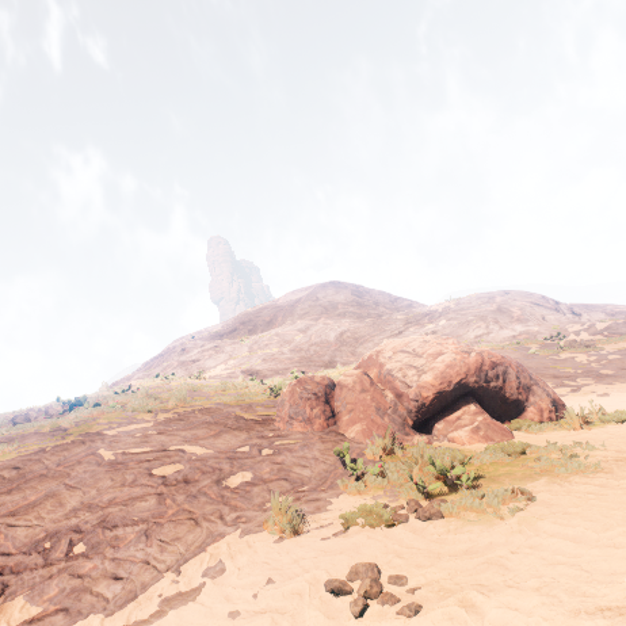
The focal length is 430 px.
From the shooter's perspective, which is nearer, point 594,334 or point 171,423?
point 171,423

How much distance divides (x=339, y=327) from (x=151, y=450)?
91.1 feet

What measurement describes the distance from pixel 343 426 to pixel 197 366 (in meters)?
26.6

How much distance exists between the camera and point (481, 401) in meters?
8.26

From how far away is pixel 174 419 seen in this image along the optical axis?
9.18m

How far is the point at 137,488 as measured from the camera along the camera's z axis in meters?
5.97

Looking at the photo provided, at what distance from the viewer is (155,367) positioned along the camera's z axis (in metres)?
36.7

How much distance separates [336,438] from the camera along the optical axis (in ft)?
25.8

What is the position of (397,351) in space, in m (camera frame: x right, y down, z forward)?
(1.90, 0.91, 9.66)

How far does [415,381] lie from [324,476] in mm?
2742

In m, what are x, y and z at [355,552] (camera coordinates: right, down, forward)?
(0.42, 2.35, 4.15)

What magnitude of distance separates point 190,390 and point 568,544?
1392cm

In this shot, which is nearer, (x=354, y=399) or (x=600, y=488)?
(x=600, y=488)

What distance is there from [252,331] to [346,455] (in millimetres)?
36649

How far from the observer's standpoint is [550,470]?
528cm

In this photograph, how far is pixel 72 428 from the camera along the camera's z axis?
8.82 metres

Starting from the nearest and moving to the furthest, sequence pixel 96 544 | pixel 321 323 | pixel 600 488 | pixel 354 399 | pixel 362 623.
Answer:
pixel 362 623 < pixel 600 488 < pixel 96 544 < pixel 354 399 < pixel 321 323

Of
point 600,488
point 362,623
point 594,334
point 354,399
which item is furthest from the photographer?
point 594,334

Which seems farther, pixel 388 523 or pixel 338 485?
pixel 338 485

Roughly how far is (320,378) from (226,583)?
18.3 ft

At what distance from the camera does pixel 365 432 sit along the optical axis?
772 cm

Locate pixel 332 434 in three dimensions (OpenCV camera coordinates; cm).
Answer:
(37, 233, 811)

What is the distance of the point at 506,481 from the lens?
525cm
